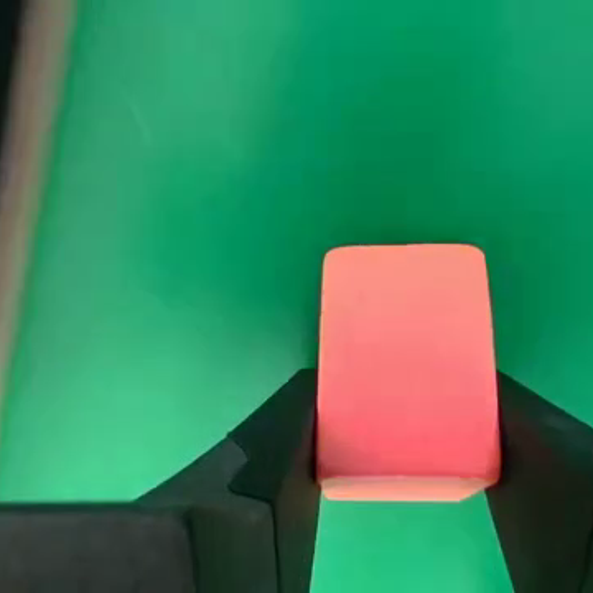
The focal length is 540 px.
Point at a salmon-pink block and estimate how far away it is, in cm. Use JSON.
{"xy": [404, 371], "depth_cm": 8.9}
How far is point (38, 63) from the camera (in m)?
0.089
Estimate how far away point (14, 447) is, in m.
0.123
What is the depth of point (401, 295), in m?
0.093
